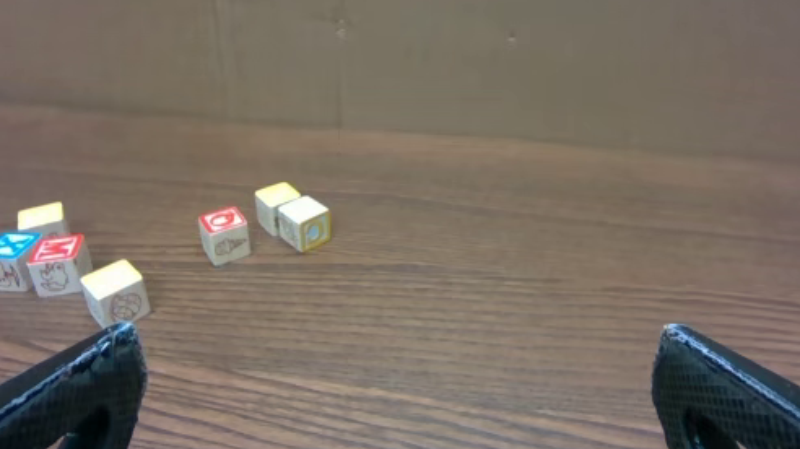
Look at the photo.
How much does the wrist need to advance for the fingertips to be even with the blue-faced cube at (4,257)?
22.8 centimeters.

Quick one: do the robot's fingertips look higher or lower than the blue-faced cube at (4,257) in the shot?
Lower.

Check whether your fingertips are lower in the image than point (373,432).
No.

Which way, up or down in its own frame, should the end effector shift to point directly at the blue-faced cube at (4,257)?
Down.

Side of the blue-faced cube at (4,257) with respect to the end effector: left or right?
Left.

